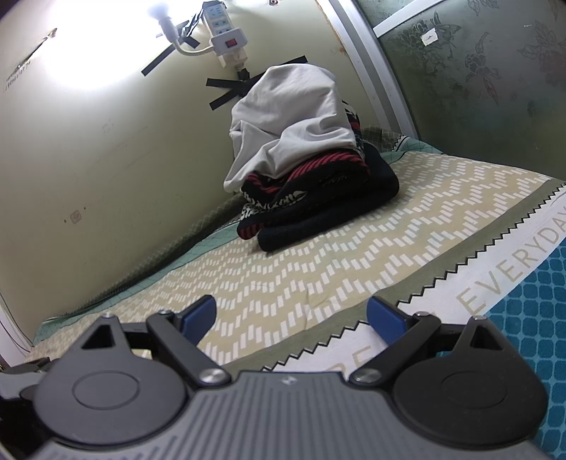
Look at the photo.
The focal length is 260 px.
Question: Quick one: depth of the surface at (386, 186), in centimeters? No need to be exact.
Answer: Roughly 24 cm.

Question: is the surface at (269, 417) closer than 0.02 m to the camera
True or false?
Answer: False

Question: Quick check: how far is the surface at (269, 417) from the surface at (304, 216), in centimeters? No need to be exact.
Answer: 22 cm

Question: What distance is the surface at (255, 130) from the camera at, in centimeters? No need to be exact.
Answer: About 37 cm from the camera.

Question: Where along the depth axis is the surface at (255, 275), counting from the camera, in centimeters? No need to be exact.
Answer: About 23 cm from the camera.

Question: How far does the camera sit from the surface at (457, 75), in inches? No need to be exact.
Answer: It's roughly 11 in from the lens.

